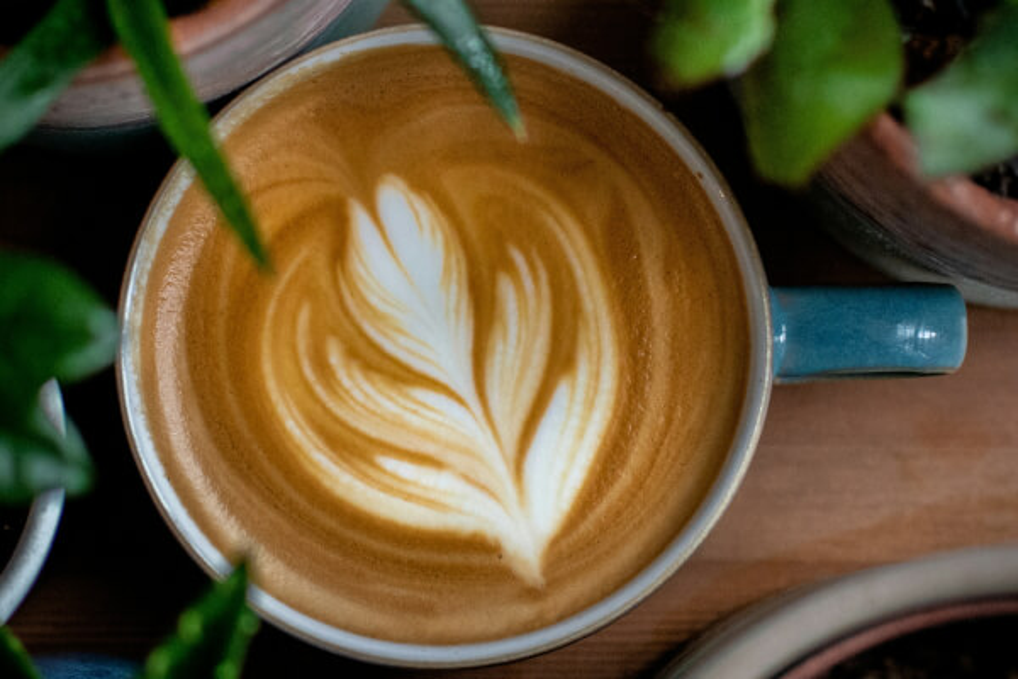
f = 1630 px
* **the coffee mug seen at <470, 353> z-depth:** 0.257 meters
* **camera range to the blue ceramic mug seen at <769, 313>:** 0.250 meters
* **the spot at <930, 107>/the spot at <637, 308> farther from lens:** the spot at <637, 308>
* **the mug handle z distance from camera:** 0.250 meters
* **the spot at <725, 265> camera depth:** 0.255 meters
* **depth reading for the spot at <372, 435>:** 0.255 meters
